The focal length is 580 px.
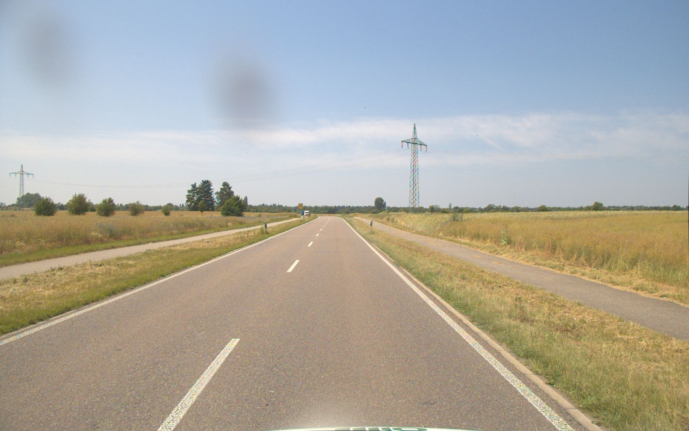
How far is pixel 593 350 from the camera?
6.28 metres

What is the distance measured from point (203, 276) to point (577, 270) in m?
11.6

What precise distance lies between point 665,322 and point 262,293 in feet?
23.6

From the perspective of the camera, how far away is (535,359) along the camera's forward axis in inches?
245

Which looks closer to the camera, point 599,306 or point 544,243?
point 599,306

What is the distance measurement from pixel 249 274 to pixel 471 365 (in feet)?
30.3

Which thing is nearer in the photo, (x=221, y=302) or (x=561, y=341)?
(x=561, y=341)

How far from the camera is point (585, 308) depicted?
10.7 m

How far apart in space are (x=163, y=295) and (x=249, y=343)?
4673 mm

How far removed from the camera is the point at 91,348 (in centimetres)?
660

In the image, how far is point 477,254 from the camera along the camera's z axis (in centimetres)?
2579

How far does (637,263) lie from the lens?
17.8 meters

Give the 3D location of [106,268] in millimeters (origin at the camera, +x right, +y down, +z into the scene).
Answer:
(-7045, 1554, 16719)

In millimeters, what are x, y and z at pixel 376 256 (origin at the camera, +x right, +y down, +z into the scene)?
(941, 1525, 20995)

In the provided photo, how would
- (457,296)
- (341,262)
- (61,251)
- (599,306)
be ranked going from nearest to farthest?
(457,296), (599,306), (341,262), (61,251)

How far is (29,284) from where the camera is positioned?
13.5 m

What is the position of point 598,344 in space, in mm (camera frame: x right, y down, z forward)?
(2924, 1487, 6827)

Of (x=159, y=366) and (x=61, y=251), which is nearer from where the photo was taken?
(x=159, y=366)

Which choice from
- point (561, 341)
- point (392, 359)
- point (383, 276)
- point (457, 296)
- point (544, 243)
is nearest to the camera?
point (392, 359)

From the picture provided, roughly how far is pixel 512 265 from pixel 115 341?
648 inches

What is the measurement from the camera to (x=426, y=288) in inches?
474

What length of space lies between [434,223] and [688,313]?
41.2m

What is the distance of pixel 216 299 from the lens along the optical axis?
33.7 feet
